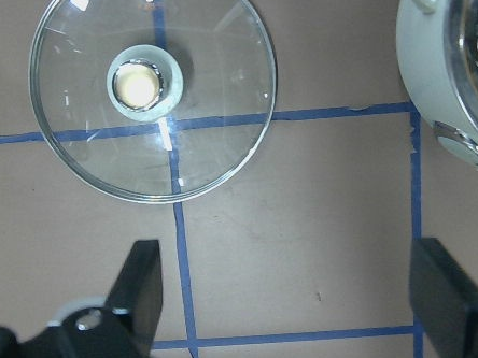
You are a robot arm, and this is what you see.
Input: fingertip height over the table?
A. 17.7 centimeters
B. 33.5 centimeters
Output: B
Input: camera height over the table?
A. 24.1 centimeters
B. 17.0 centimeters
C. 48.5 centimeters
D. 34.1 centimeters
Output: C
